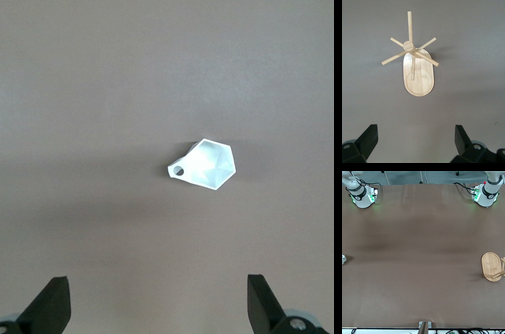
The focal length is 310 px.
Query: Range to the cup at (207, 163)? (Unit: millimeters)
Result: 564 millimeters
Query: What's the depth of point (108, 133) in this frame? (Unit: millimeters)
Result: 594 millimeters
Query: How far back from the lens is point (308, 214)? (Unit: millimeters)
Result: 601 millimeters
Query: The cup at (207, 163) from point (240, 290), distance? (Unit: millimeters)
Result: 289 millimeters
